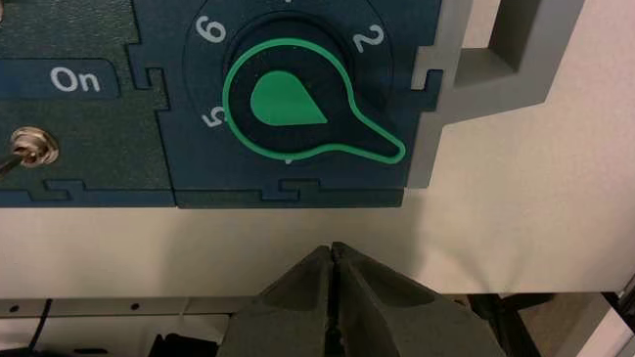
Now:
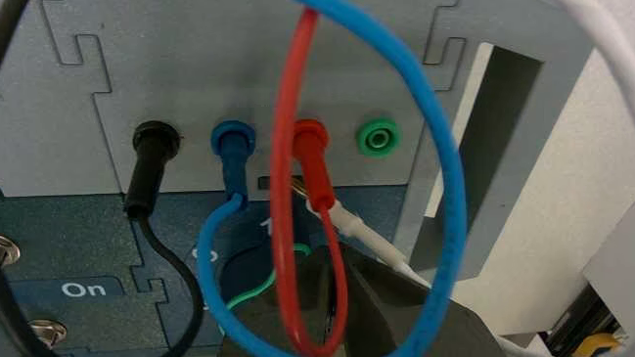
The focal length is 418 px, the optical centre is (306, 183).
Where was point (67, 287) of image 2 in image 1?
[56, 73]
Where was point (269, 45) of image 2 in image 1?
out of view
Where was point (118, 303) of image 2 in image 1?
[114, 106]
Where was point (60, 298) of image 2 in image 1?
[49, 92]
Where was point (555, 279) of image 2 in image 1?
[630, 214]
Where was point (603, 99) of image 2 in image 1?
out of view
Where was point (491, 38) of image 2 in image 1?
out of view
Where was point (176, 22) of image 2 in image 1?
out of view
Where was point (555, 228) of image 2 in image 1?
[632, 137]
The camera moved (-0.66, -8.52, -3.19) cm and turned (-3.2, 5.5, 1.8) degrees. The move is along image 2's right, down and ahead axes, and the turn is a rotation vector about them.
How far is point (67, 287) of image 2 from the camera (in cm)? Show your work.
Same point in image 1: (56, 73)
Lens distortion: small
Without the rotation = (56, 73) rotated by (3.2, -5.5, -1.8) degrees = (-11, 49)
Shift in y = 49 - 287 = -238 px
Pixels from centre = 49 - 183 = -134 px
Depth = (focal length × move down - pixels from centre × move ahead) / shift = (418 × (-8.52) - (-134) × (-3.19)) / (-238) = (-3561.36 - 427.46) / (-238) = -3988.82 / (-238) = 16.8 cm
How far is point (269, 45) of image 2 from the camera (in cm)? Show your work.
Same point in image 1: out of view, so can't triangulate
Estimated depth ≈ 11.3 cm
